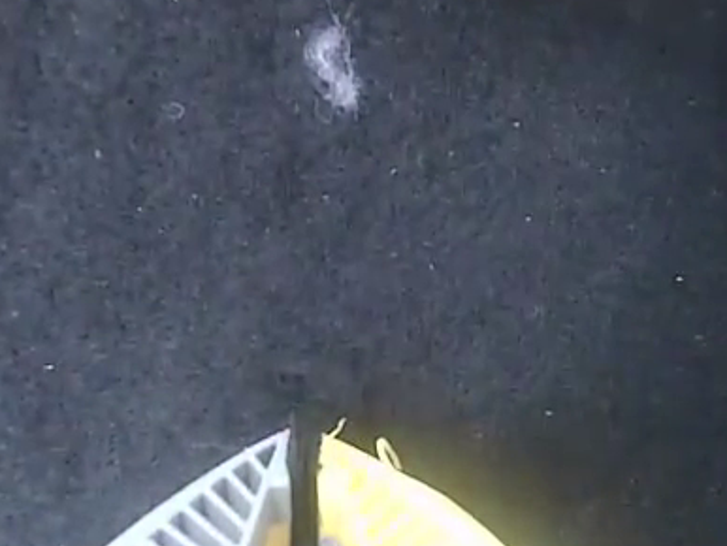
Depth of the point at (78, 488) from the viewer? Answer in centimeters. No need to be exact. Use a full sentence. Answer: Along the camera's viewing axis, the point at (78, 488) is 13 cm out.
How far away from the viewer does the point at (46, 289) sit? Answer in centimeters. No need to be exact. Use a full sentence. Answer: The camera's distance to the point at (46, 289) comes out to 14 cm.
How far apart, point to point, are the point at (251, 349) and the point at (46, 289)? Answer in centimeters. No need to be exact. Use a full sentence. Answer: The distance separating the point at (251, 349) and the point at (46, 289) is roughly 3 cm.
